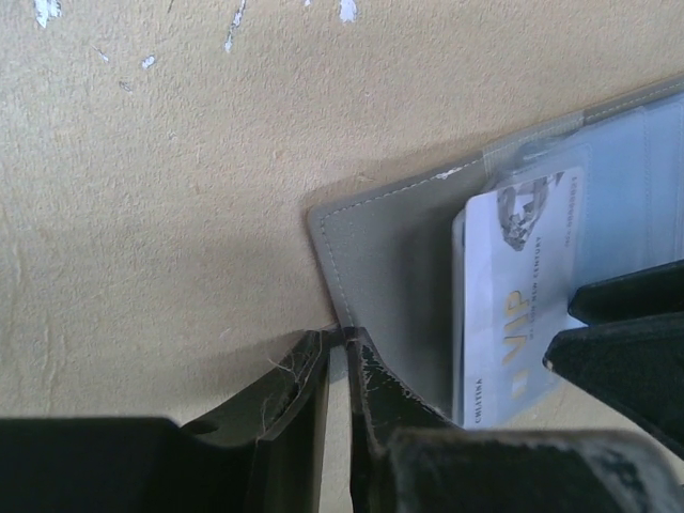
What's the distance to point (155,315) from the camera position?

13.5 cm

Range to point (175,377)?

14.2 cm

Distance, point (538,109) to point (392,233)?

6.4 cm

What distance separates point (538,109) from the camera?

15.0 cm

What's the distance to point (522,62) from the camera position?

14.3 cm

